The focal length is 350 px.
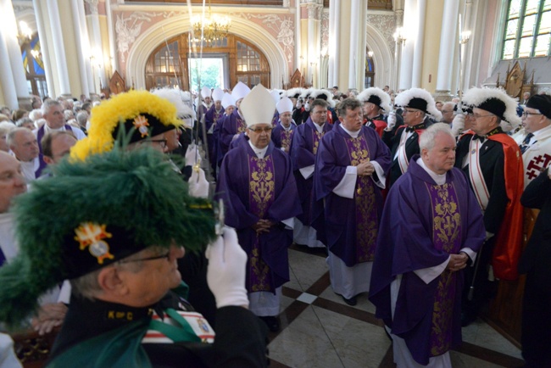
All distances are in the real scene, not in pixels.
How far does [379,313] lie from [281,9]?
2087 cm

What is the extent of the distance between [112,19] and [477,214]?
20987mm

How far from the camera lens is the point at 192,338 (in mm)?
1171

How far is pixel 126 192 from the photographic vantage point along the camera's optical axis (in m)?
0.92

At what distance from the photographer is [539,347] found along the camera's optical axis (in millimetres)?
2633

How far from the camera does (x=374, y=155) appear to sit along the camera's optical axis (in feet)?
13.3

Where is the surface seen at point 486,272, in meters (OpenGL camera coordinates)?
(1.94, -0.82, -3.27)

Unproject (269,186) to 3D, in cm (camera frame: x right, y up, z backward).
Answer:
(-5, -3, -341)

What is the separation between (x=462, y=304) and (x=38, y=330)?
11.3 feet

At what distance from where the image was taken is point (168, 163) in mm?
1062

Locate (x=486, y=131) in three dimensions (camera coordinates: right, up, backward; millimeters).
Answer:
(1961, 485, -3303)

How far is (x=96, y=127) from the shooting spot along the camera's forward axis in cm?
203

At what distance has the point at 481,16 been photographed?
1939 cm

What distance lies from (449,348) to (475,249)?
31.8 inches

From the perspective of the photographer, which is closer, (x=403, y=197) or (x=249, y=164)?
(x=403, y=197)

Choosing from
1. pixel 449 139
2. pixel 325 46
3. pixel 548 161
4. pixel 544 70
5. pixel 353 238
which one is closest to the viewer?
pixel 449 139

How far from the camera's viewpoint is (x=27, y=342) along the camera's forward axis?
1491mm

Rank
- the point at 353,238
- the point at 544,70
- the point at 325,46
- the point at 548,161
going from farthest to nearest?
the point at 325,46 > the point at 544,70 > the point at 353,238 > the point at 548,161

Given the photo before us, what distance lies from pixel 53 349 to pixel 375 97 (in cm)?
531

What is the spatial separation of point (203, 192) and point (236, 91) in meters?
6.70

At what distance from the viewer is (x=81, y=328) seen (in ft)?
3.31

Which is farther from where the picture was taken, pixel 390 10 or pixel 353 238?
pixel 390 10

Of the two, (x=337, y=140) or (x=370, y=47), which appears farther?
(x=370, y=47)
